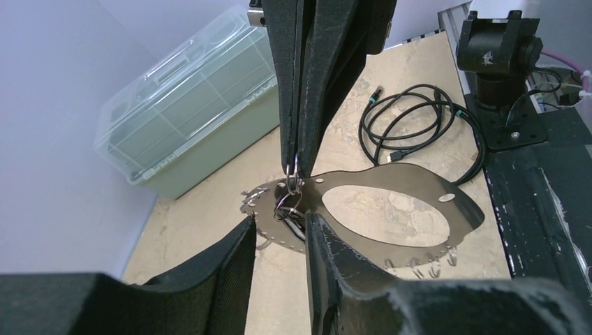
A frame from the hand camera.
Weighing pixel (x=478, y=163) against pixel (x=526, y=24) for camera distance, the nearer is pixel (x=526, y=24).
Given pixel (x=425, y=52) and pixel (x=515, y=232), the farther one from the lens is pixel (x=425, y=52).
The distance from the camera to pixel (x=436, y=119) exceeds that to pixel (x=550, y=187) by 13.0 cm.
